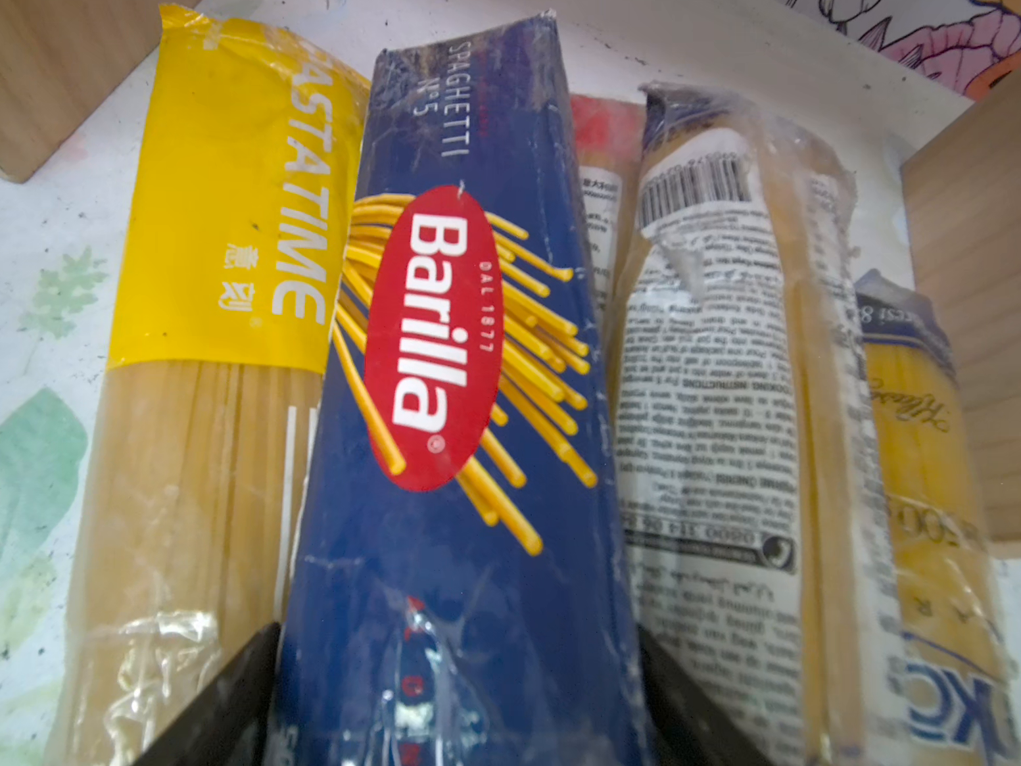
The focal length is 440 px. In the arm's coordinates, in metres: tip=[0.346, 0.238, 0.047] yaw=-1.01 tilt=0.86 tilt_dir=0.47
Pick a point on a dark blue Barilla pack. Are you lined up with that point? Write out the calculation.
Dark blue Barilla pack: pixel (459, 641)
Going straight down, the gripper lands at: (444, 650)
Offset right in the picture ≈ 0.000 m
Offset up in the picture ≈ 0.004 m
Picture right, in the arm's axes = (cos(yaw), sin(yaw)) = (cos(-1.01), sin(-1.01)) = (0.532, -0.847)
Picture up, in the arm's axes = (-sin(yaw), cos(yaw)) = (0.847, 0.532)
Move = offset right × picture right + offset up × picture up = 0.000 × (0.532, -0.847) + 0.004 × (0.847, 0.532) = (0.003, 0.002) m
New position = tip + move = (0.346, 0.238) + (0.003, 0.002) = (0.349, 0.240) m
Length of the move = √(0.003² + 0.002²) = 0.004 m
Lined up (within 0.02 m)? 0.004 < 0.02, so yes
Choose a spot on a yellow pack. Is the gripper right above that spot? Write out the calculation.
Yellow pack: pixel (258, 106)
Going straight down, the gripper lands at: (444, 650)
Offset right in the picture ≈ -0.066 m
Offset up in the picture ≈ 0.161 m
Picture right, in the arm's axes = (cos(yaw), sin(yaw)) = (cos(-1.01), sin(-1.01)) = (0.532, -0.847)
Picture up, in the arm's axes = (-sin(yaw), cos(yaw)) = (0.847, 0.532)
Move = offset right × picture right + offset up × picture up = -0.066 × (0.532, -0.847) + 0.161 × (0.847, 0.532) = (0.101, 0.142) m
New position = tip + move = (0.346, 0.238) + (0.101, 0.142) = (0.447, 0.380) m
Length of the move = √(0.101² + 0.142²) = 0.174 m
Lined up (within 0.02 m)? 0.174 ≥ 0.02, so no
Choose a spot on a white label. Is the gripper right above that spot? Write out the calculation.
White label: pixel (603, 186)
Going straight down, the gripper lands at: (444, 650)
Offset right in the picture ≈ 0.062 m
Offset up in the picture ≈ 0.142 m
Picture right, in the arm's axes = (cos(yaw), sin(yaw)) = (cos(-1.01), sin(-1.01)) = (0.532, -0.847)
Picture up, in the arm's axes = (-sin(yaw), cos(yaw)) = (0.847, 0.532)
Move = offset right × picture right + offset up × picture up = 0.062 × (0.532, -0.847) + 0.142 × (0.847, 0.532) = (0.153, 0.023) m
New position = tip + move = (0.346, 0.238) + (0.153, 0.023) = (0.499, 0.261) m
Length of the move = √(0.153² + 0.023²) = 0.155 m
Lined up (within 0.02 m)? 0.155 ≥ 0.02, so no
